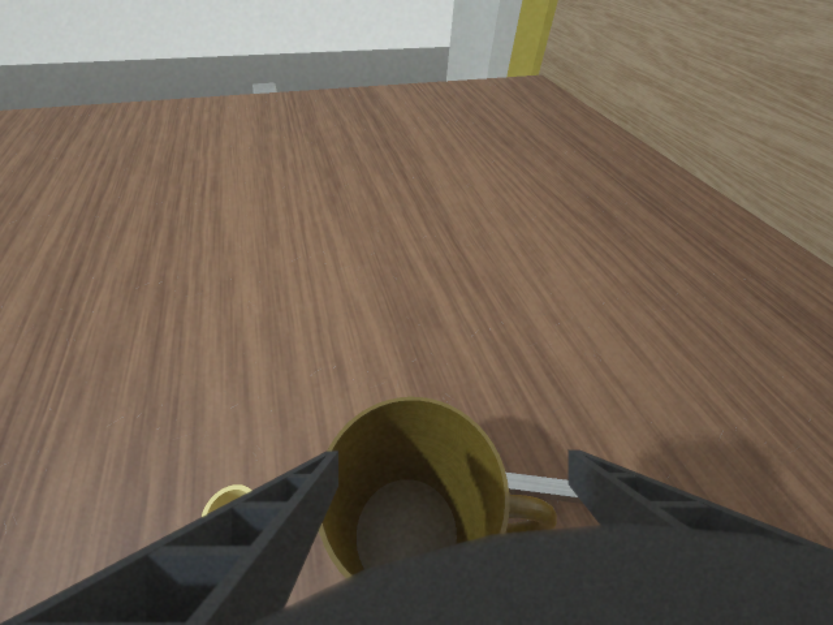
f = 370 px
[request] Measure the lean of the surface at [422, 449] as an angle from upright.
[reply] 4°
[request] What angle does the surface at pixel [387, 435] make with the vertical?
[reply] 2°
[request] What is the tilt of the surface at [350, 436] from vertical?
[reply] 1°
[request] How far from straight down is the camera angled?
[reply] 40°
